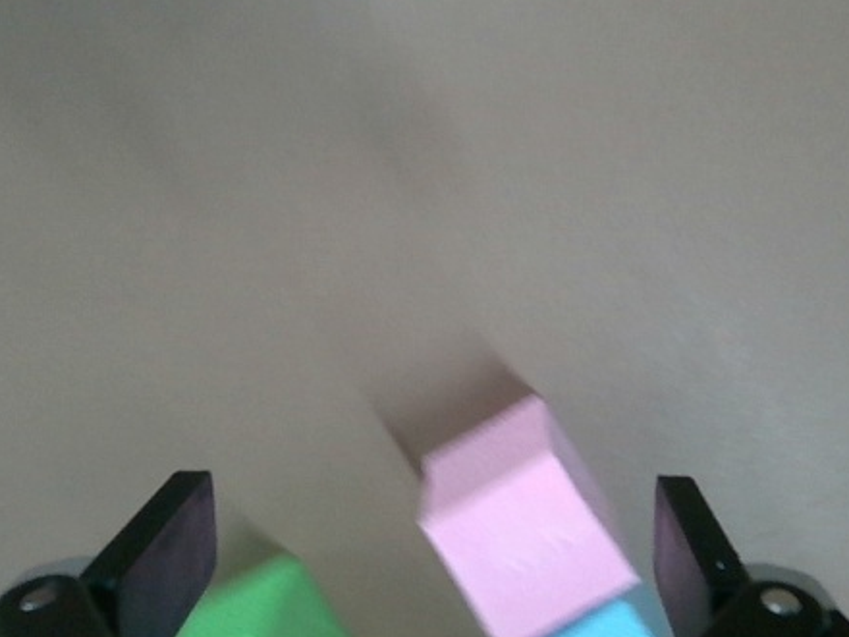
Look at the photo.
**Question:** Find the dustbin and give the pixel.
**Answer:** no dustbin in view

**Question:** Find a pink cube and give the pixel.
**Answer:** [523, 526]

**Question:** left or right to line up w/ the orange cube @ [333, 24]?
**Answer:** no orange cube visible

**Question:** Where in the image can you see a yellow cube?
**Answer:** not visible

